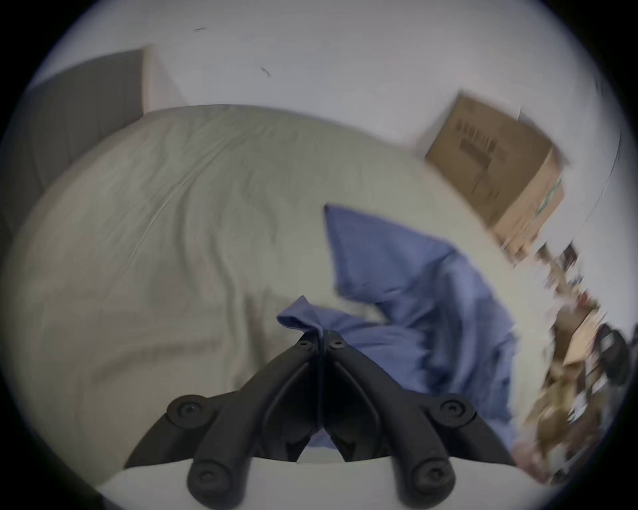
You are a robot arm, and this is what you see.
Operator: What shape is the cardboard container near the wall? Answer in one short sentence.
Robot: It is a rectangular box shape.
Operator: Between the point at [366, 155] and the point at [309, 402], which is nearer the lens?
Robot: point at [309, 402]
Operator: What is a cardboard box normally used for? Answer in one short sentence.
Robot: It is normally used for packing, storing or shipping things.
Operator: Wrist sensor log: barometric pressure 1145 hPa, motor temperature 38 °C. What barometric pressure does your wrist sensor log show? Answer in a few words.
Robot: 1145 hPa
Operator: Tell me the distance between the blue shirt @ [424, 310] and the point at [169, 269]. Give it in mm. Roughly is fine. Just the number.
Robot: 263
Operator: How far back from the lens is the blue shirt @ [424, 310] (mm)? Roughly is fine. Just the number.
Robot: 187
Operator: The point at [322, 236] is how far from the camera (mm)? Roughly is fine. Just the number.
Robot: 231
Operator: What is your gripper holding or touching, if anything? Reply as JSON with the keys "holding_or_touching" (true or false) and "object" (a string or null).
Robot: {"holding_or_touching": true, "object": "blue cloth"}
